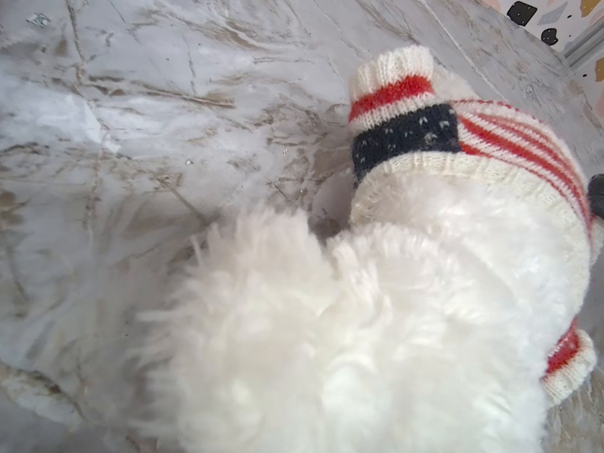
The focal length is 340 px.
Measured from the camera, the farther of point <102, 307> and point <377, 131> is point <377, 131>.
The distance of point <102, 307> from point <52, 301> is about 2 cm.
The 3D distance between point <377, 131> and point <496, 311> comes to 9 cm.
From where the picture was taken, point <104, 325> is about 13 cm away.
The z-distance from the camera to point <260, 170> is 21 cm.
